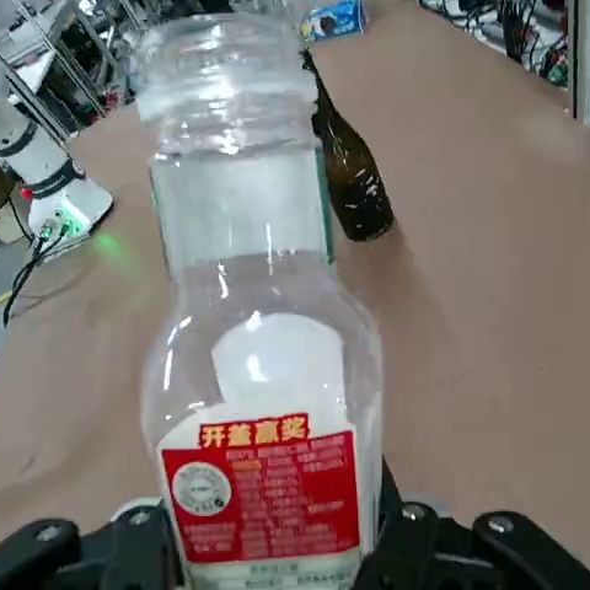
If a vertical crop line were drawn between the red-and-white label at (266, 491) and the dark bottle at (359, 199), which side, right or left, should you keep to retain the dark bottle at (359, 199)?
right
Scanning upward from the bottom edge of the image, which of the dark bottle at (359, 199) or the red-and-white label at (266, 491) do you hit first?
the red-and-white label
Measured horizontally, which is nearer the left border of the photo: the red-and-white label at (266, 491) or the dark bottle at (359, 199)?
the red-and-white label
